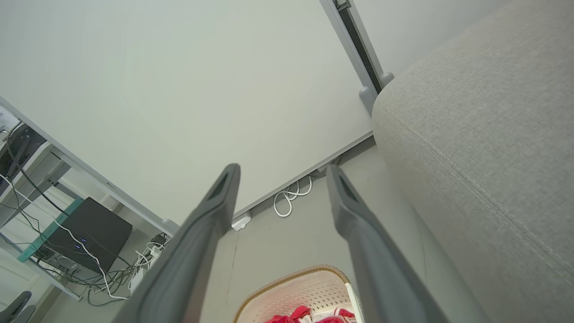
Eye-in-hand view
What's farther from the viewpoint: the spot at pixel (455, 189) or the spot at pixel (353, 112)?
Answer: The spot at pixel (353, 112)
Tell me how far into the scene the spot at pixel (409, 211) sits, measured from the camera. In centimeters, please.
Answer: 58.8cm
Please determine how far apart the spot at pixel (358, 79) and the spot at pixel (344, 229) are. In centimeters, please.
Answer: 71.6cm
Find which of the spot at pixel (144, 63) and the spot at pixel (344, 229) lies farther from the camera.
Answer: The spot at pixel (144, 63)
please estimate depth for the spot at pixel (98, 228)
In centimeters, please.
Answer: 170.1cm
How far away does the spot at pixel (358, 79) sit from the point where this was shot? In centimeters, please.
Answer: 70.2cm
